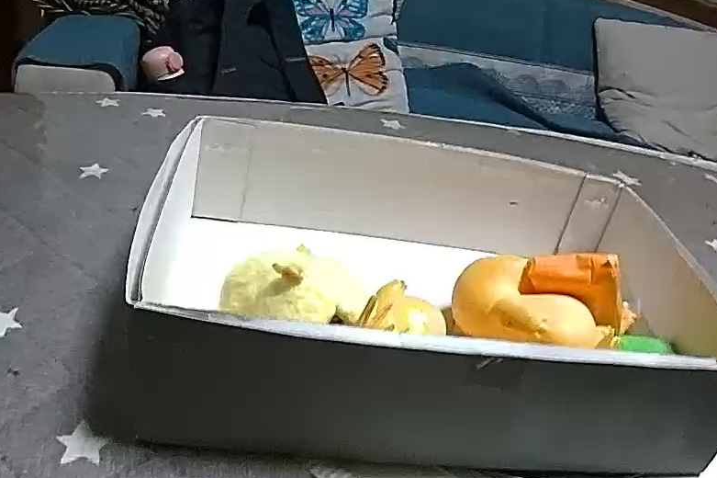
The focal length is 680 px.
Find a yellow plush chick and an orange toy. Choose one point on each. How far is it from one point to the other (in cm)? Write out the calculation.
Yellow plush chick: at (298, 287), depth: about 27.7 cm
Orange toy: at (588, 278), depth: about 30.5 cm
Offset across the image: about 14.1 cm
Depth offset = 30.5 - 27.7 = 2.8 cm
Total distance = sqrt(offset across the image^2 + depth offset^2) = sqrt(14.1^2 + 2.8^2) = 14.4 cm
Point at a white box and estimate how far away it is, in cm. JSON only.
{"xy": [237, 187], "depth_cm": 40.2}
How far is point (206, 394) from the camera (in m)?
0.255
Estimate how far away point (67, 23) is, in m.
1.302
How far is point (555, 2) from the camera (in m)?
1.769
